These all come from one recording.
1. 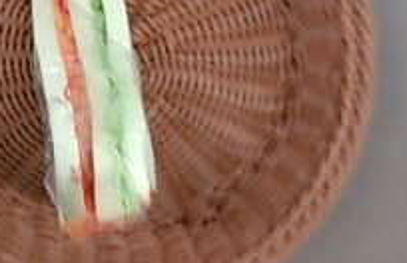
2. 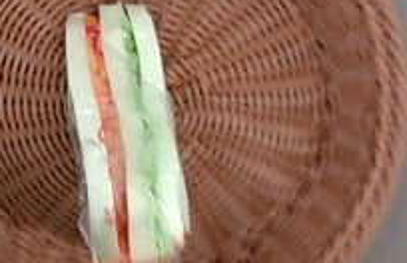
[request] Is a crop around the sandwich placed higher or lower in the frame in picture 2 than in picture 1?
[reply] lower
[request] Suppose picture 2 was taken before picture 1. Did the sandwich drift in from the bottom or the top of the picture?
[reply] the bottom
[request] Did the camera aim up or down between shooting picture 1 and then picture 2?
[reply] up
